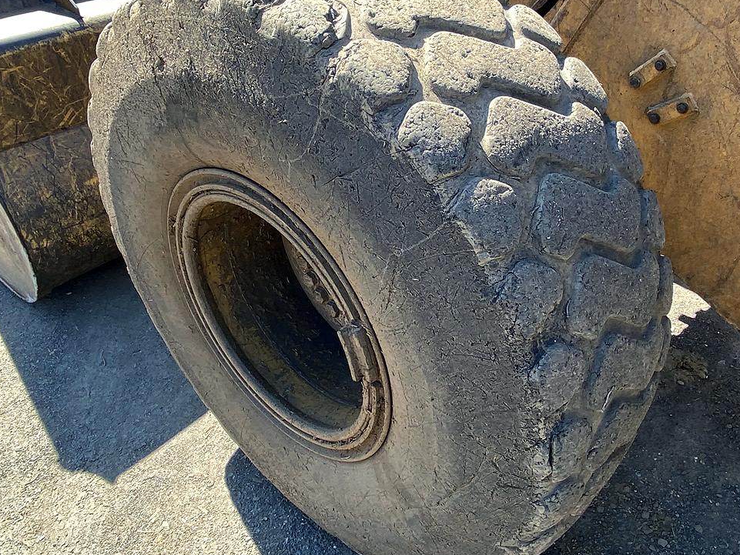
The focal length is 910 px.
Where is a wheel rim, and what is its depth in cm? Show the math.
Pixel: (279, 313)
Edge pixels: (188, 175), (371, 454)
Size in the image = sqrt((371 - 188)**2 + (454 - 175)**2) = 334 px
Actual size ~ 75.9 cm
Depth = focal length * actual size / size in the image = 910 * 75.9 / 334 = 206.8 cm
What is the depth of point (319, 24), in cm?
147.0
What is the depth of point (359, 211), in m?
1.494
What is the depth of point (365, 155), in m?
1.455
